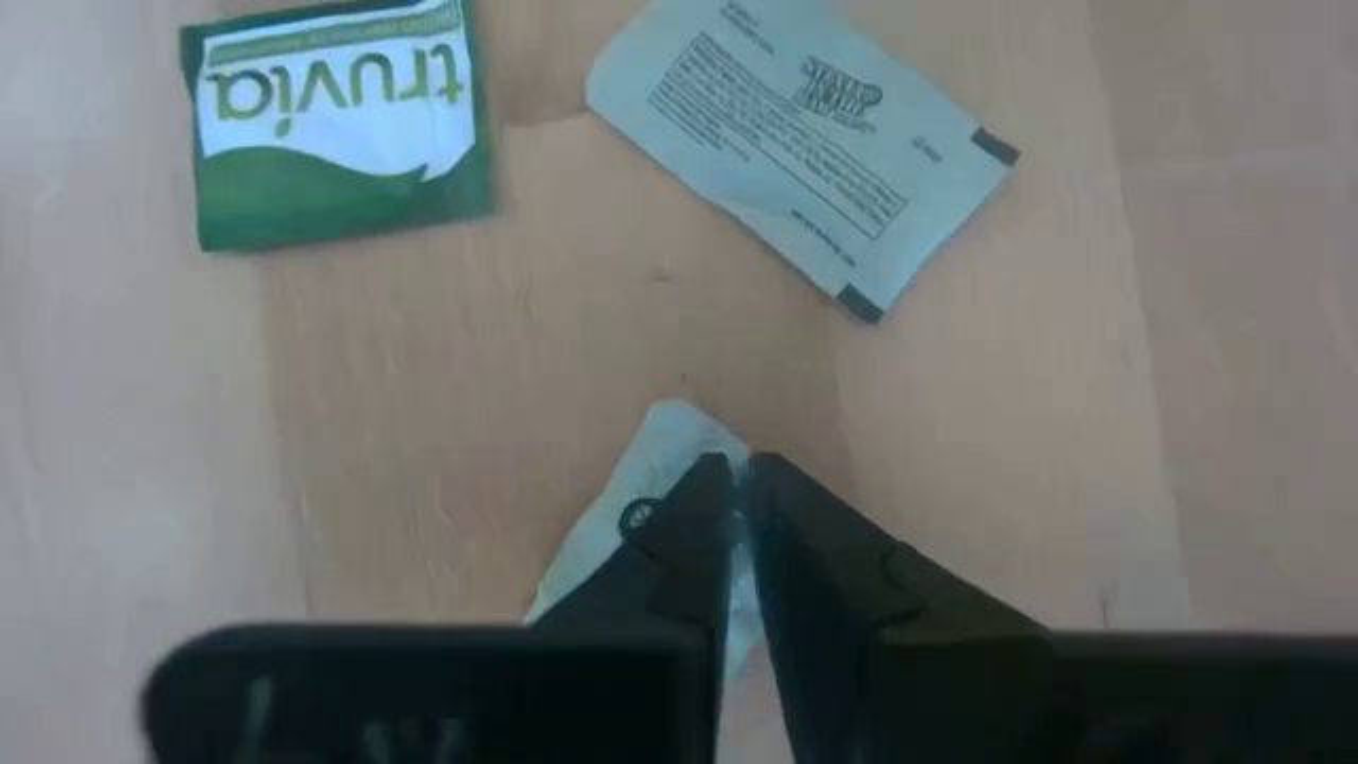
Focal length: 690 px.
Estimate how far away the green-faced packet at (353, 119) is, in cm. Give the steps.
Actual span ≈ 5.0 cm
Opposite edges: (196, 140), (482, 102)
Apparent span = √((482 − 196)² + (140 − 102)²) = 289 px
Depth = focal length × actual span / apparent span = 690 × 5.0 / 289 = 11.9 cm
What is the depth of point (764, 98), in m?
0.11
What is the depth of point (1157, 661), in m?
0.04
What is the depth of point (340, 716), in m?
0.04
